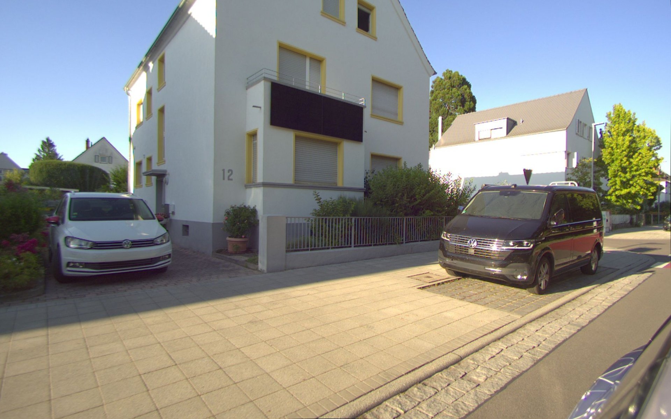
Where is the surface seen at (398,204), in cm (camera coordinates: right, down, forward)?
(199, -3, 1020)

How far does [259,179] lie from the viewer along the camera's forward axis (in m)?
9.46

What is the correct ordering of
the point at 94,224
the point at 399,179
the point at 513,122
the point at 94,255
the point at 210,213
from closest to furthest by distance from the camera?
the point at 94,255 < the point at 94,224 < the point at 210,213 < the point at 399,179 < the point at 513,122

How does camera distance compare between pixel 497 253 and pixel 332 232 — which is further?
pixel 332 232

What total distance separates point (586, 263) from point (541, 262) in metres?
2.37

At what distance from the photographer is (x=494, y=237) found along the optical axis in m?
6.05

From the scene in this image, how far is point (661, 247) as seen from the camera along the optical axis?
44.4ft

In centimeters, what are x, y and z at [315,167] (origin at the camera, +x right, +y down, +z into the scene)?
(-49, -111, 1064)

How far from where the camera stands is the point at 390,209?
1030cm

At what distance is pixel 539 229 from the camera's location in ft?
19.7

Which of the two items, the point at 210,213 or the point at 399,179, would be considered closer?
the point at 210,213

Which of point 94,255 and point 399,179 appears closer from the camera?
point 94,255

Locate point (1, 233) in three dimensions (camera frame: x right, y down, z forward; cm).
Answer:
(-599, 49, 631)

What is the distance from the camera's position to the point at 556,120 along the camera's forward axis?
1142 inches

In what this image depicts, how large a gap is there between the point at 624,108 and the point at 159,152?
3900 cm

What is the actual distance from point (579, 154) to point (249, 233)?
30.9 metres

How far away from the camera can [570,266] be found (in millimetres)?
6998

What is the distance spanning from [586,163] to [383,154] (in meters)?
19.9

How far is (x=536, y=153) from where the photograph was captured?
2905 centimetres

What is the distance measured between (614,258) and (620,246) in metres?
5.40

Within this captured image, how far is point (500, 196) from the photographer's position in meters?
7.13

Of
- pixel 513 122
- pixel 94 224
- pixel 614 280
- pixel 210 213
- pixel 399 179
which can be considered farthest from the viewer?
pixel 513 122

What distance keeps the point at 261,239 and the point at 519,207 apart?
204 inches
